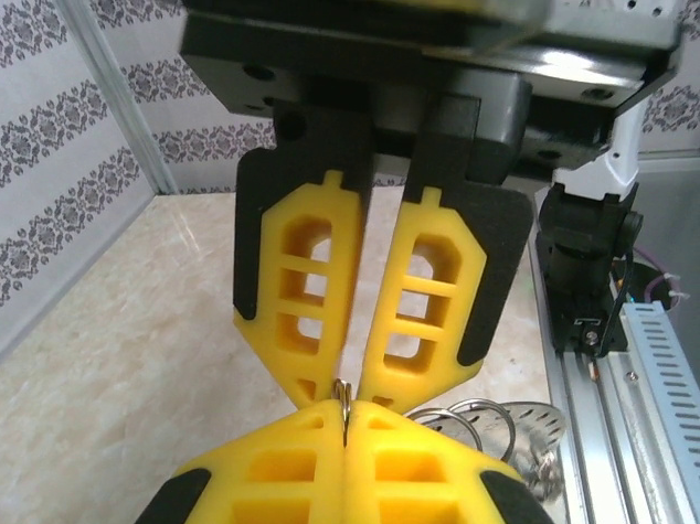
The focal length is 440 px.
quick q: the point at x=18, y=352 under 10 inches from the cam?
No
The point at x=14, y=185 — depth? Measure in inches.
About 25.8 inches
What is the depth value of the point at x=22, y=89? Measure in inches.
About 26.2 inches
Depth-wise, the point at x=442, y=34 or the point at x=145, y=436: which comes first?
The point at x=442, y=34
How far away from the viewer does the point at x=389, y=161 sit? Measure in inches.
About 5.1 inches
